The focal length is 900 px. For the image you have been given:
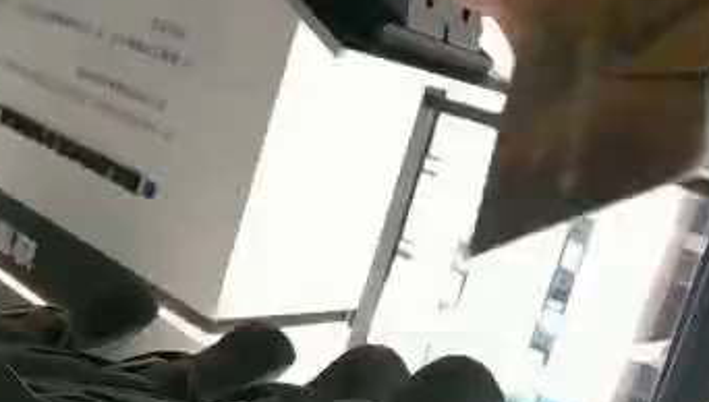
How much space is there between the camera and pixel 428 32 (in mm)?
1290

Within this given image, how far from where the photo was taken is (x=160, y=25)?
350.6 cm

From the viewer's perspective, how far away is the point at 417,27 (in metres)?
1.270

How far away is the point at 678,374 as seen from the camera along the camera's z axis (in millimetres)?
3304

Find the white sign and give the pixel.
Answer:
(79, 32)

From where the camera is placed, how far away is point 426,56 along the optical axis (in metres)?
1.282
